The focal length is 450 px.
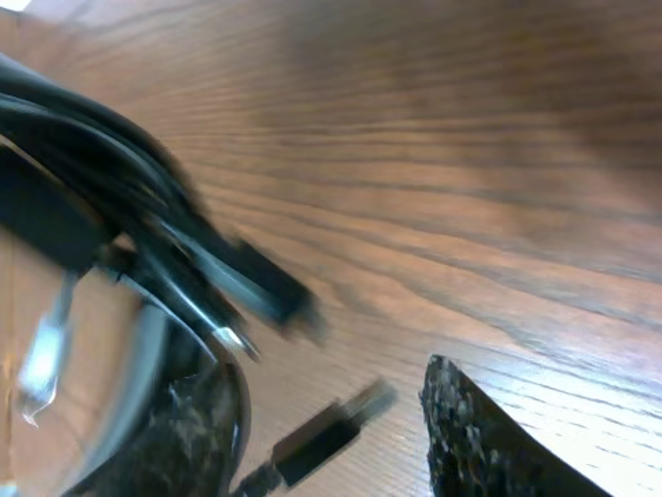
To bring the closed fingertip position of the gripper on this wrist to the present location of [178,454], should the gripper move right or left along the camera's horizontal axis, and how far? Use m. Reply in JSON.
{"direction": "left", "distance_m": 0.019}

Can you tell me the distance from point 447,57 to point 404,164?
4.8 cm

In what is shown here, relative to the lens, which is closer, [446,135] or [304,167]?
[446,135]

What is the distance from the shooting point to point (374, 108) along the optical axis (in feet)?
0.709

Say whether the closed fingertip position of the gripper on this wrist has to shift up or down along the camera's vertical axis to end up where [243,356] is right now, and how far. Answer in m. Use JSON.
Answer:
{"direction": "down", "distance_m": 0.036}

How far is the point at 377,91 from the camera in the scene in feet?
0.707

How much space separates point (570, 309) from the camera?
158 millimetres

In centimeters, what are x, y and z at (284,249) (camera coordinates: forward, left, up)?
(26.2, 2.7, 0.0)

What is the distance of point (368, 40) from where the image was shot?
0.219m

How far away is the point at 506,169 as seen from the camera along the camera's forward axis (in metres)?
0.173

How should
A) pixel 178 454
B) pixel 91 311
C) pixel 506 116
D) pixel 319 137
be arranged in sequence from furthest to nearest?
pixel 91 311, pixel 319 137, pixel 506 116, pixel 178 454

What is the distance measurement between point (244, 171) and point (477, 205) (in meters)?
0.160

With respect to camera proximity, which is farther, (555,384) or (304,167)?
(304,167)

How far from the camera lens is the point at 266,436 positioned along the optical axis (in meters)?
0.276

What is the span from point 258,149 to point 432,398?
0.224 metres

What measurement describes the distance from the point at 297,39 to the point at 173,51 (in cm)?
15.3

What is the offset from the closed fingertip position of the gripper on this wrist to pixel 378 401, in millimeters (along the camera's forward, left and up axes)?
(121, -25, -39)

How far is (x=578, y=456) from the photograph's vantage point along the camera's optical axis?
0.513ft

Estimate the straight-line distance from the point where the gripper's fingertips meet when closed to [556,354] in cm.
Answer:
10.6

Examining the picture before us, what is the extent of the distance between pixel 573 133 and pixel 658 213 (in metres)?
0.038

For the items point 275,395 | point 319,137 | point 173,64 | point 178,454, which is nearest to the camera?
point 178,454

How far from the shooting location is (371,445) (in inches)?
8.60

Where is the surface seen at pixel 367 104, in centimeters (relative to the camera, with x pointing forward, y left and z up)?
(22.0, -1.8, 7.1)

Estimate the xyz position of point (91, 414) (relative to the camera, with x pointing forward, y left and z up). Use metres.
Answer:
(0.491, 0.267, -0.185)

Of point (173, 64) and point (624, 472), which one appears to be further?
point (173, 64)

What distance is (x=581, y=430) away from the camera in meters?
0.156

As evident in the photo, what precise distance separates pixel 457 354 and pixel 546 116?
98 millimetres
